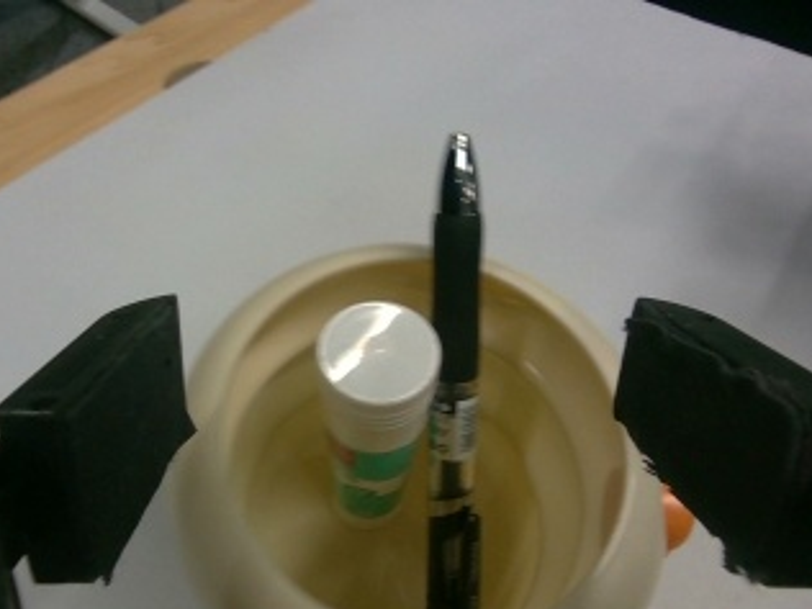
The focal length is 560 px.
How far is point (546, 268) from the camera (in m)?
0.260
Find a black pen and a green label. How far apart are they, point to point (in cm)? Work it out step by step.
Black pen: pixel (456, 335), depth ~ 12.4 cm
Green label: pixel (381, 463), depth ~ 13.2 cm
Gap across the image ~ 3.5 cm
Depth gap = 13.2 - 12.4 = 0.8 cm
Straight-line distance = sqrt(gap across the image**2 + depth gap**2) = sqrt(3.5**2 + 0.8**2) = 3.6 cm
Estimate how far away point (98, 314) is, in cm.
23.9
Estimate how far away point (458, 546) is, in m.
0.140
